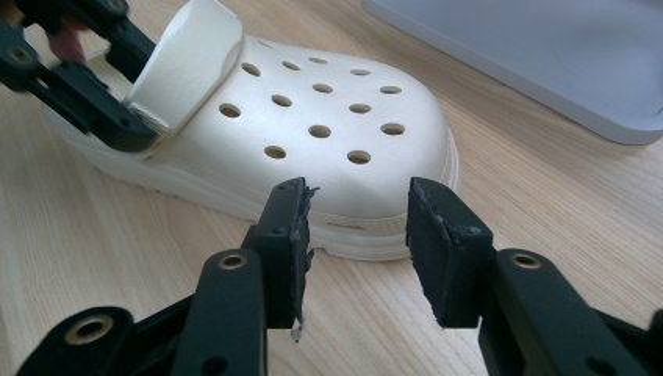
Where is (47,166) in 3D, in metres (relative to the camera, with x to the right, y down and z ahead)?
(-0.217, -0.016, 0.258)

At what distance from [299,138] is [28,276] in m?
0.201

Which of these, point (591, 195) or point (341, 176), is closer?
point (341, 176)

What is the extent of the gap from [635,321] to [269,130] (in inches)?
7.23

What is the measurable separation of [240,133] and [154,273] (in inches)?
4.23

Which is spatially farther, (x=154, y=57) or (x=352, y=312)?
(x=352, y=312)

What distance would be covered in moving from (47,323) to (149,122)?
5.56 inches

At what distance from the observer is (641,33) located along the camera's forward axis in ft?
0.715

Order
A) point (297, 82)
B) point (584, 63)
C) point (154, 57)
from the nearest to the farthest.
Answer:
point (154, 57) < point (297, 82) < point (584, 63)

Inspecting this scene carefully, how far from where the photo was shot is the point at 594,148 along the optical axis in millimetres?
195

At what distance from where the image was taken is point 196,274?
7.66 inches

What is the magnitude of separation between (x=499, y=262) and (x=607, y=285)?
0.134m

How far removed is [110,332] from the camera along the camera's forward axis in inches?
2.14

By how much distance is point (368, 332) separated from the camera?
0.541ft

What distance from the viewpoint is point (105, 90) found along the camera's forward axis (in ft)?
0.441

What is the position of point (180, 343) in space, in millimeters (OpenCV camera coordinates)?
(-22, 23, 50)

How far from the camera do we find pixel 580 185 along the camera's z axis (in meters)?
0.185

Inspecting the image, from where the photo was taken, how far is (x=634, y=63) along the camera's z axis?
20.7 centimetres

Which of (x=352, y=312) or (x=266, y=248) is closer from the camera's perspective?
(x=266, y=248)

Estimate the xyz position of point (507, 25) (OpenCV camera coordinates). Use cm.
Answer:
(12.7, -11.6, 24.2)

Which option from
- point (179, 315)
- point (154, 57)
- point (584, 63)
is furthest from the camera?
point (584, 63)

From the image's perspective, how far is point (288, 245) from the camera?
72 millimetres

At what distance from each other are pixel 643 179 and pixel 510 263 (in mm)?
174
